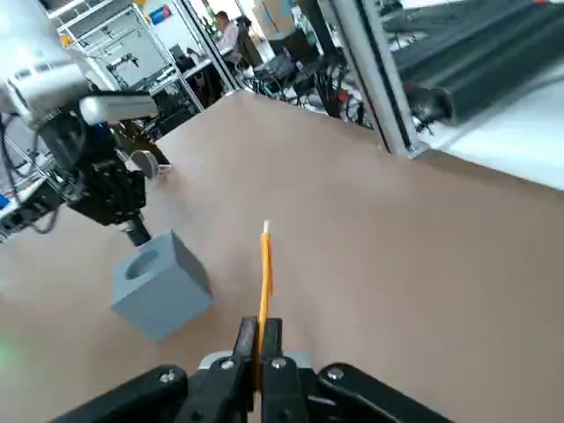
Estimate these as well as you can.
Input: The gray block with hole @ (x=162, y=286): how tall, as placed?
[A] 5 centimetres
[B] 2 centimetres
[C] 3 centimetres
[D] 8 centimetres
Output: D
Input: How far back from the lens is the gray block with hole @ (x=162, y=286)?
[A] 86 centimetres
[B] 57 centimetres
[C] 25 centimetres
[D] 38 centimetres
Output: D
